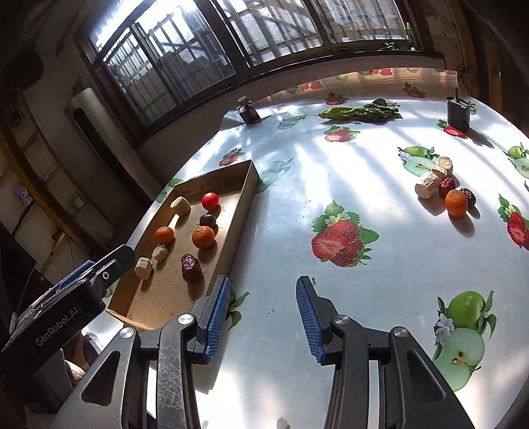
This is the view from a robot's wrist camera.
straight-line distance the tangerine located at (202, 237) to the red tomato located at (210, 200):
3 in
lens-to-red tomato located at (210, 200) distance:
13 in
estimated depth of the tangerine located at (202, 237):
10 in
